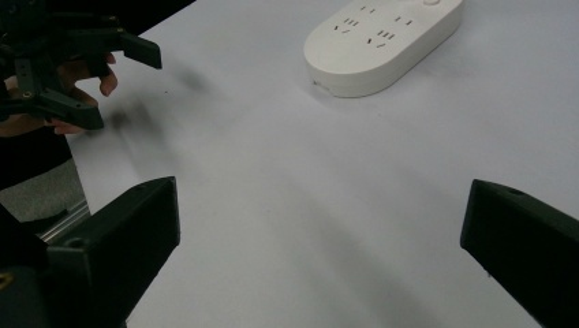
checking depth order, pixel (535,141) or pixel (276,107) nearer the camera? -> pixel (535,141)
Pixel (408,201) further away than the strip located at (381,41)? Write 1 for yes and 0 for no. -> 0
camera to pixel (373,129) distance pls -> approximately 252 mm
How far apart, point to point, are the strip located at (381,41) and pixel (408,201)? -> approximately 148 mm
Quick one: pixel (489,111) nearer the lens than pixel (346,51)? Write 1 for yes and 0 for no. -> 1
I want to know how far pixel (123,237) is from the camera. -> approximately 66 mm
